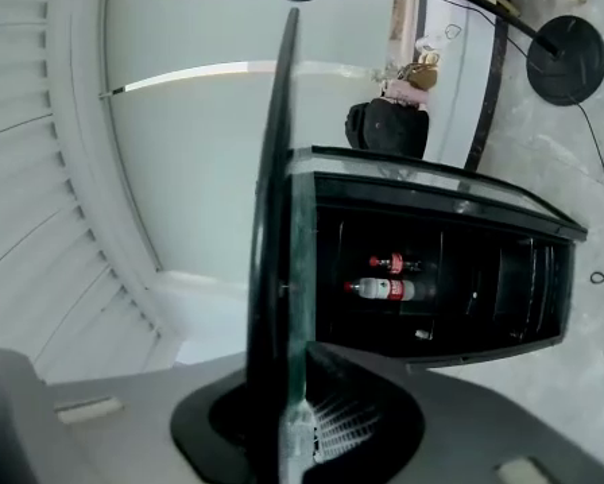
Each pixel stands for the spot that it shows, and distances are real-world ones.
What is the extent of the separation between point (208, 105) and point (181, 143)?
327mm

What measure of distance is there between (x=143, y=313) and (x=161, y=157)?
6.107ft

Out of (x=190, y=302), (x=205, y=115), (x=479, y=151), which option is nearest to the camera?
(x=479, y=151)

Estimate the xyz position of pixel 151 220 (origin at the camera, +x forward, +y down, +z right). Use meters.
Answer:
(1.571, -0.195, -1.343)

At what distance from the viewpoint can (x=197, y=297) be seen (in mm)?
1831

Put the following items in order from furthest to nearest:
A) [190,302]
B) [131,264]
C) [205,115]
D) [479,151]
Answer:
[190,302] > [131,264] > [205,115] > [479,151]

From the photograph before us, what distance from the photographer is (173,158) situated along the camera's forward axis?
1.25 meters

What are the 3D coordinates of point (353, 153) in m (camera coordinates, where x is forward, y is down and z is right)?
(0.628, -0.294, 0.171)

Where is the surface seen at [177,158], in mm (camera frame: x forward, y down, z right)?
(1253, -594, -884)

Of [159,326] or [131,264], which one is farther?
[159,326]

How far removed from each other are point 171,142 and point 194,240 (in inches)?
32.70

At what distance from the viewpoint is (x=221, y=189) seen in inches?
54.16

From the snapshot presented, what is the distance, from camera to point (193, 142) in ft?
3.90

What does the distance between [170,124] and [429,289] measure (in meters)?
1.70

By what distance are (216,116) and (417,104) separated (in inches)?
45.53

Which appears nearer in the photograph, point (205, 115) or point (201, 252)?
point (205, 115)

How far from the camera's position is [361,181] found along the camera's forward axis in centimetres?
35.4

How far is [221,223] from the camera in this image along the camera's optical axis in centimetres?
154.0

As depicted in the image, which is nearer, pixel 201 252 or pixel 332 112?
pixel 332 112

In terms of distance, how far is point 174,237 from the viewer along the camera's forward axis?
65.58 inches

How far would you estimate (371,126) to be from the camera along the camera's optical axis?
0.96m

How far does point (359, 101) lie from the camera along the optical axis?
1041mm

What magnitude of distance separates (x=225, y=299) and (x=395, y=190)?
5.959ft
